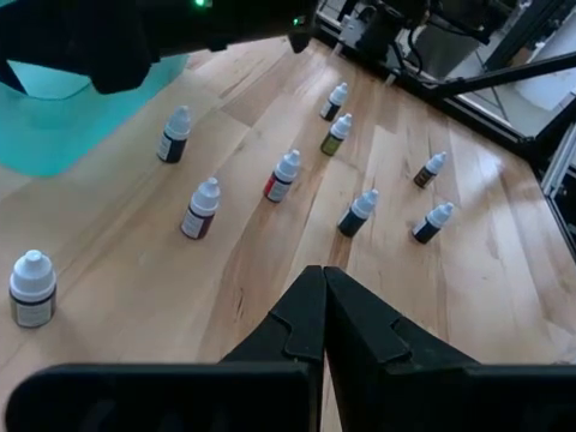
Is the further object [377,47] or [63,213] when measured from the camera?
[377,47]

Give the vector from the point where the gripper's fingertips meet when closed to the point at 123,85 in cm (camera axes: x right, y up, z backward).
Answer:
(-8.6, 7.9, -6.6)

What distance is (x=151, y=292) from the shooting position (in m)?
0.230

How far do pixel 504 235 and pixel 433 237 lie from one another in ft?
0.434

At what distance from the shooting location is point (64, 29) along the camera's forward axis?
8.37 inches

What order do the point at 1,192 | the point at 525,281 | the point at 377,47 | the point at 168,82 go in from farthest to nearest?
the point at 377,47 > the point at 525,281 > the point at 168,82 > the point at 1,192

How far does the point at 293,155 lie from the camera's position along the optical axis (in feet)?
1.036

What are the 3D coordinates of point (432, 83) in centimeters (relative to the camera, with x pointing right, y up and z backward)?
(26.1, 24.0, -69.9)

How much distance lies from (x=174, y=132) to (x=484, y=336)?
0.303 m

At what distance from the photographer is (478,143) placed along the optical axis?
0.665 meters

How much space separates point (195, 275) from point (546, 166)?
71.0cm

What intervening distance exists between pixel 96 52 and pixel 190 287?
0.456 ft

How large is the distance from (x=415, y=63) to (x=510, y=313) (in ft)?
1.686

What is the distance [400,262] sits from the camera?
348mm

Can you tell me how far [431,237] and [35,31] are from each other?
346 millimetres

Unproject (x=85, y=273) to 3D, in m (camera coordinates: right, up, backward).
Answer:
(-0.115, -0.032, -0.221)

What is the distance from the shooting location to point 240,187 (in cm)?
32.8

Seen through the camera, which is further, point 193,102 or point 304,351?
point 193,102

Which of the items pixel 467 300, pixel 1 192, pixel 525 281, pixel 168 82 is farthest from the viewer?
pixel 525 281

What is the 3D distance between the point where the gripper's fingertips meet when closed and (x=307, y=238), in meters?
0.210

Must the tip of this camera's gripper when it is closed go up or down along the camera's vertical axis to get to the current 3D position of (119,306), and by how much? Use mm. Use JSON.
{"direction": "down", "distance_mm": 30}

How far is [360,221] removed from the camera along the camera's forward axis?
1.088 feet

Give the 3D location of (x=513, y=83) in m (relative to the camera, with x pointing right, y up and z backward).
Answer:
(0.428, 0.252, -0.730)

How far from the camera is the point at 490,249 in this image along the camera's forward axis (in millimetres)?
433

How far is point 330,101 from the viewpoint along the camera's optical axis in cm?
47.2

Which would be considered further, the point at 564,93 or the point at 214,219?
the point at 564,93

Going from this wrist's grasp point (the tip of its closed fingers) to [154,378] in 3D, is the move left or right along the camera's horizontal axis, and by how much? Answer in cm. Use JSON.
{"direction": "left", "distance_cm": 2.3}
